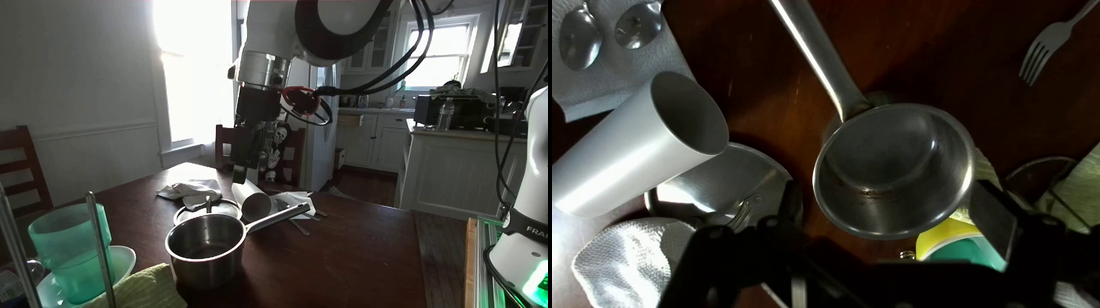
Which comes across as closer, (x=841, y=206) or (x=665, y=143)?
(x=665, y=143)

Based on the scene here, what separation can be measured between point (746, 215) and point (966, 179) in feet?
0.807

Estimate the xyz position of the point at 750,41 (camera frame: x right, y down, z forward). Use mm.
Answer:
(-74, -110, 304)

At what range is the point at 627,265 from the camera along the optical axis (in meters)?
0.427

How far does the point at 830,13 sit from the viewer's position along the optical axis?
0.294m

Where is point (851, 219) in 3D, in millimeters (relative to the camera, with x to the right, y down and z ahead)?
(26, 67, 336)

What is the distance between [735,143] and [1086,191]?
0.424m

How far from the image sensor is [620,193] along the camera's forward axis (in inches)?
10.62

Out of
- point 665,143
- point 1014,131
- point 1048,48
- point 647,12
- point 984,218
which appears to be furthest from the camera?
point 1014,131

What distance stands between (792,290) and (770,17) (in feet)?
0.864

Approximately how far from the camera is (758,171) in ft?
1.227

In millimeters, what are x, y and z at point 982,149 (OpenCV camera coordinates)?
(183, -8, 372)

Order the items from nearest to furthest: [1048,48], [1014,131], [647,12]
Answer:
1. [647,12]
2. [1048,48]
3. [1014,131]

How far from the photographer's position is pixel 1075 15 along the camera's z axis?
0.300 meters

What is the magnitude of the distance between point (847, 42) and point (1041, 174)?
0.291 metres

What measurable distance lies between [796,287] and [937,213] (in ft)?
0.842

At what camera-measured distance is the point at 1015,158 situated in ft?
1.241

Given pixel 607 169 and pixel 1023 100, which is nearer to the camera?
pixel 607 169

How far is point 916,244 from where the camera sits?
1.331 ft

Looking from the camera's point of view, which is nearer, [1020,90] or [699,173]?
[1020,90]

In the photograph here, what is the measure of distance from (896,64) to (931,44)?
38 mm

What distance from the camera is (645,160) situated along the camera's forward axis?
0.240m

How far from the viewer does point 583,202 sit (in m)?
0.273
